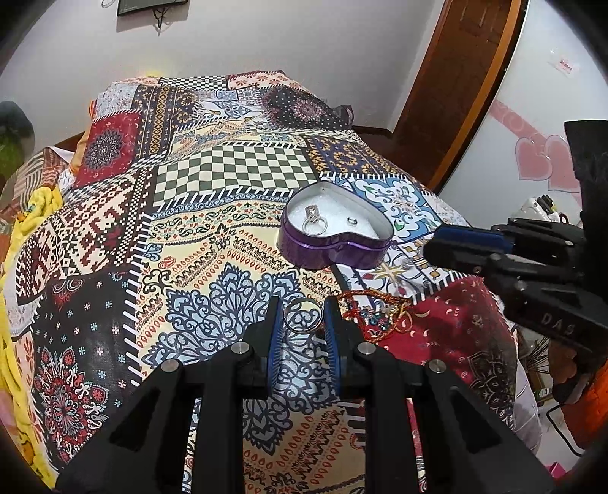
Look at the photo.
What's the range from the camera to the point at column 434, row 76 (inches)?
54.3

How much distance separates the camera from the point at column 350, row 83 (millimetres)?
1515

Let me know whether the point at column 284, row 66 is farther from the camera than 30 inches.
Yes.

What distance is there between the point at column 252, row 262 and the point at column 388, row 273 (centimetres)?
12.3

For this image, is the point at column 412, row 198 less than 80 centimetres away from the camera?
Yes.

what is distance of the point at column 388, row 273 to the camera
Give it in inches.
8.2

